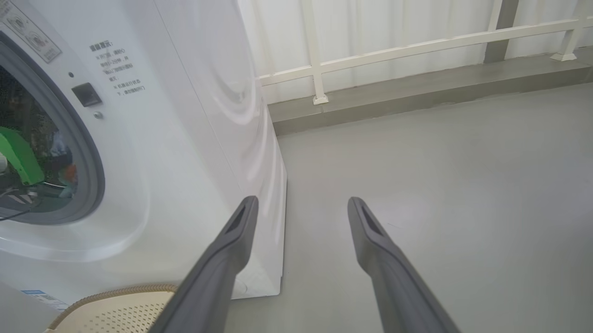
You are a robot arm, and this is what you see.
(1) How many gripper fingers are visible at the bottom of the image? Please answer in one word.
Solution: Two
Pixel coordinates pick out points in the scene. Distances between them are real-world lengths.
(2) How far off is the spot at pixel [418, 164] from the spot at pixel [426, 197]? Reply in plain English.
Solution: Best guess: 0.160 meters.
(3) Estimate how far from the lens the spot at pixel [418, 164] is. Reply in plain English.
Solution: Looks like 0.748 meters.
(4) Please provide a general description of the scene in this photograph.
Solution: A white front-loading washing machine stands on the left, with various items visible through its door and part of a beige, perforated basket below it. The floor is smooth and grey, and a pale railing runs along a low ledge in the background. Two dark gripper fingers extend into view from the bottom of the image.
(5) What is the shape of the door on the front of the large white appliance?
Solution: The door is round.
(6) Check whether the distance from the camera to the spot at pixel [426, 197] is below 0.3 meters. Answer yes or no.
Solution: No
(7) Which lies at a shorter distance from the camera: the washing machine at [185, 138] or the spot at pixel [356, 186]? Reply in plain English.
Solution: The washing machine at [185, 138].
